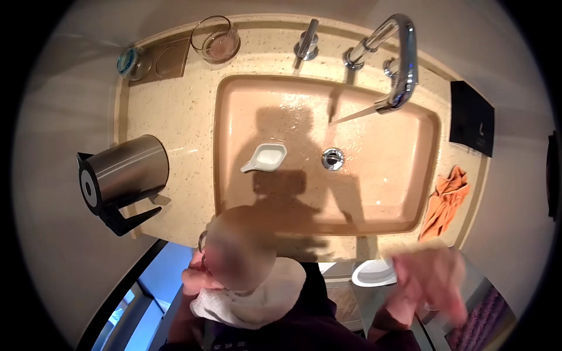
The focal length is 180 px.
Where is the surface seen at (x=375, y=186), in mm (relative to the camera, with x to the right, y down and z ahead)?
(271, 31, 501)

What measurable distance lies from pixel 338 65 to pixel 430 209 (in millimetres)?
464

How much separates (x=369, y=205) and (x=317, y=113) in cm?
32.0

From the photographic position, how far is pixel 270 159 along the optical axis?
0.460 metres

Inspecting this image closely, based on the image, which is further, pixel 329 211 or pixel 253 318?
pixel 329 211

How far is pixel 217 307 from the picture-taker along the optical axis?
18.1 centimetres

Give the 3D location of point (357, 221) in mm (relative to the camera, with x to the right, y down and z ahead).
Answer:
(217, 141, 510)

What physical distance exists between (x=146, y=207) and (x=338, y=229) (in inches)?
21.86

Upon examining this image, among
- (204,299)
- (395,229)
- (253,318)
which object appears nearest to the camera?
(253,318)

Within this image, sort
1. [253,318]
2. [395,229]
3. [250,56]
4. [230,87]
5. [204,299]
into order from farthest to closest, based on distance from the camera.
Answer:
[395,229], [230,87], [250,56], [204,299], [253,318]

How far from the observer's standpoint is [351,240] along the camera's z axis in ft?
1.368

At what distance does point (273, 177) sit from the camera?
48.8cm

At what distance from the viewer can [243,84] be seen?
1.358 ft

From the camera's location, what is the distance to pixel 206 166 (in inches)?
14.52

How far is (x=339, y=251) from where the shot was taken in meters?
0.427

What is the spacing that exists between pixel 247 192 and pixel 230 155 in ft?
0.378

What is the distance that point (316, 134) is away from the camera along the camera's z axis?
455 mm

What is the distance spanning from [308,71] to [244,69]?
0.131 meters

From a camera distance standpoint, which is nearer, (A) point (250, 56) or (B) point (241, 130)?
(A) point (250, 56)

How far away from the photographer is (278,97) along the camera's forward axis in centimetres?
43.2

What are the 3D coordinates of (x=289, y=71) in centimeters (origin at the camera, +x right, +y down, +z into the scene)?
(0.5, -20.9, 31.7)

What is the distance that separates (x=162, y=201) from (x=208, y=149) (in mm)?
209

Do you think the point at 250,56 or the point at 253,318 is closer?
the point at 253,318
